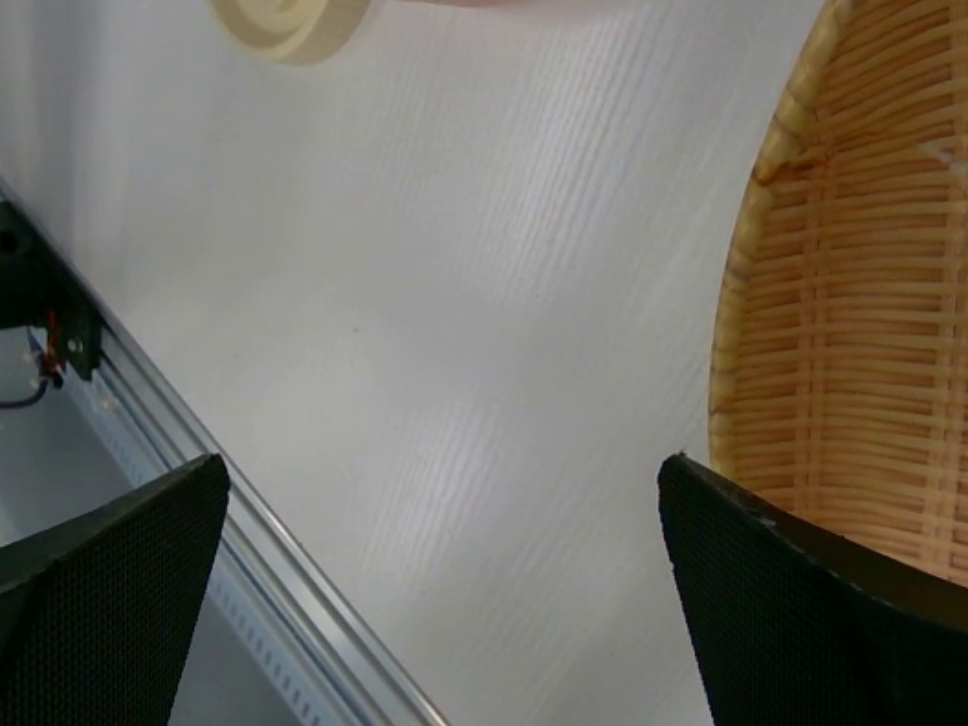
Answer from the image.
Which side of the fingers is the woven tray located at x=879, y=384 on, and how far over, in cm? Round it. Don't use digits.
eleven centimetres to the right
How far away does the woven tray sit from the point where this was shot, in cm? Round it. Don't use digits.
nineteen centimetres
